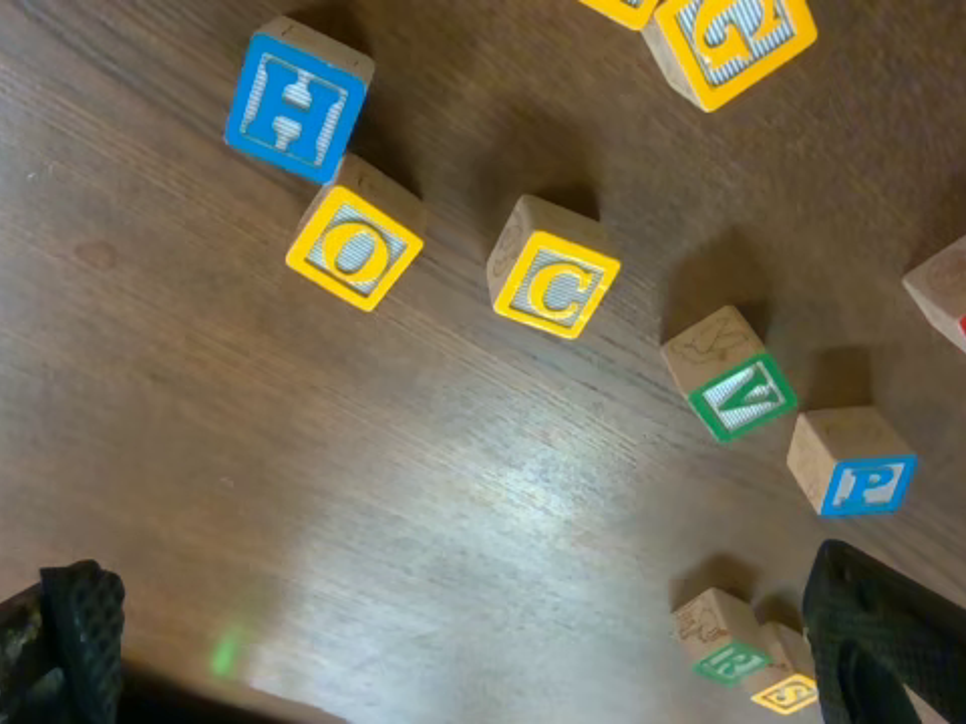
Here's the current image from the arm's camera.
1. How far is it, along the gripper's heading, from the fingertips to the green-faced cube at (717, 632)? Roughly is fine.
158mm
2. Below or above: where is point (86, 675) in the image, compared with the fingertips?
below
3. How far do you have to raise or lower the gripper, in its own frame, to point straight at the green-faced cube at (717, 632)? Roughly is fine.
187mm down
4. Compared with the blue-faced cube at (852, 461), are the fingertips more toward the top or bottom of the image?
bottom
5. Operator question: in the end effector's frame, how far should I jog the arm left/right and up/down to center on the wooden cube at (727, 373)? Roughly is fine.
95mm right, then 26mm down
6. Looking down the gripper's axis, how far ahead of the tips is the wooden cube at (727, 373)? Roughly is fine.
123mm
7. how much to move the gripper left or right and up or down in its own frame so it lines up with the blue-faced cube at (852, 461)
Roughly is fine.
152mm right, then 67mm down
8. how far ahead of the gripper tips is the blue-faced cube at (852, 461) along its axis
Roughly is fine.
131mm
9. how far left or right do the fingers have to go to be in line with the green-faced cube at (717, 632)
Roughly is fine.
134mm right
